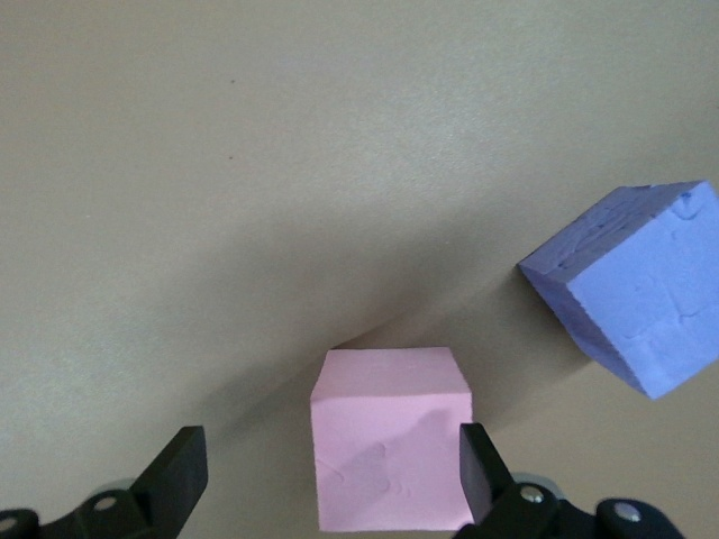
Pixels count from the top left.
**Question:** the depth at the pink block @ (389, 459)? Give it in inches. Number only.
**Answer:** 6.8

**Question:** Say which is nearer to the lens: the purple block @ (636, 282) or the surface at (431, 314).
**Answer:** purple block @ (636, 282)

**Question:** Tell me the distance from the viewpoint to the surface at (485, 362). Give it in inches. Number only.
**Answer:** 8.8

**Question:** What's the depth to the surface at (483, 402)? Give it in inches. Number only.
**Answer:** 8.9

**Question:** the surface at (570, 275) further than 20 inches from cam
**Answer:** nope

